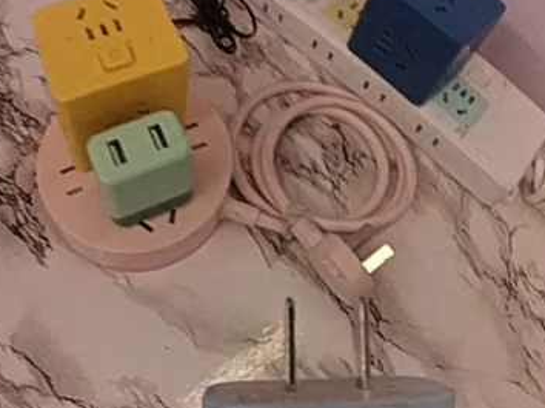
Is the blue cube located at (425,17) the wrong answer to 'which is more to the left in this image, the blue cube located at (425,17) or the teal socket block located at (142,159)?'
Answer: Yes.
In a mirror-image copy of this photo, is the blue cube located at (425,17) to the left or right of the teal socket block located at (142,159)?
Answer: Left.
